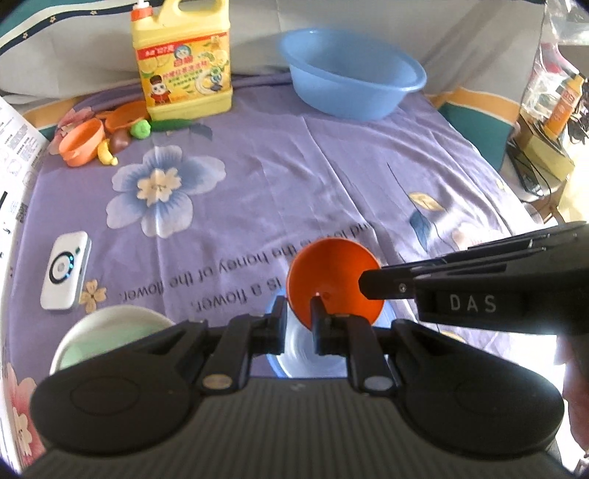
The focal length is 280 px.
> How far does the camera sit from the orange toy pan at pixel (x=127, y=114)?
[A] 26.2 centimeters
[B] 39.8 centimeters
B
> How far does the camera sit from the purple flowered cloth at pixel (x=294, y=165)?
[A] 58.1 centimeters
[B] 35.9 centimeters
B
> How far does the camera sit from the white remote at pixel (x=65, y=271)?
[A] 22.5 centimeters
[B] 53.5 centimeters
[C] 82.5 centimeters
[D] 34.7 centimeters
A
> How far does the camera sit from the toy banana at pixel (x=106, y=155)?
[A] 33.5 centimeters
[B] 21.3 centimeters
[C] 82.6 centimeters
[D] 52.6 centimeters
A
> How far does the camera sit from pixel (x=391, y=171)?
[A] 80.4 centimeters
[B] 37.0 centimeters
B
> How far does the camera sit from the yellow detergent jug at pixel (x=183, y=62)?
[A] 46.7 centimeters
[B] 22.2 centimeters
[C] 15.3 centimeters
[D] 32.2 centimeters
D
